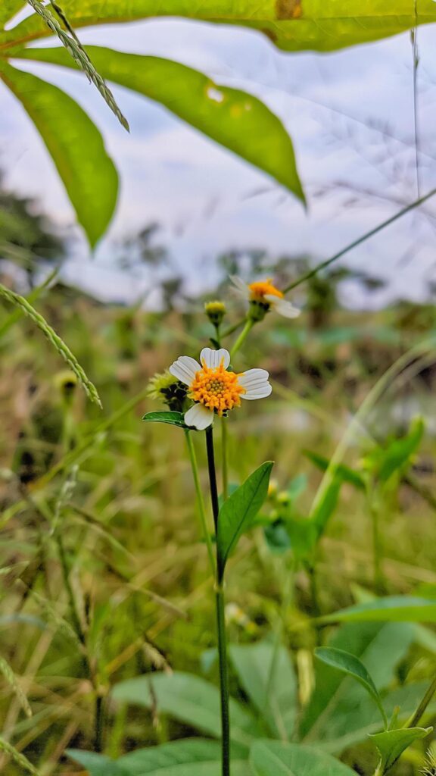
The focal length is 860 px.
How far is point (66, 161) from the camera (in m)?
0.324
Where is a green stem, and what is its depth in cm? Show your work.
Location: (200, 499)
Endpoints: (186, 430), (214, 574)
Apparent size = √((214 − 186)² + (574 − 430)²) = 147 px
True size ≈ 3.8 cm
Depth = focal length × true size / apparent size = 860 × 3.8 / 147 = 22.2 cm
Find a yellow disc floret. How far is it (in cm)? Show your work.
Location: (216, 389)
Endpoints: (193, 380), (240, 397)
Apparent size = √((240 − 193)² + (397 − 380)²) = 50 px
True size ≈ 1.2 cm
Depth = focal length × true size / apparent size = 860 × 1.2 / 50 = 20.6 cm
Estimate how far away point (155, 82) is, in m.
0.282
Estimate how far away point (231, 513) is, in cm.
21.8
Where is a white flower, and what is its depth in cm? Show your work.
Location: (216, 385)
Endpoints: (172, 374), (270, 386)
Apparent size = √((270 − 172)² + (386 − 374)²) = 99 px
True size ≈ 2.5 cm
Depth = focal length × true size / apparent size = 860 × 2.5 / 99 = 21.7 cm
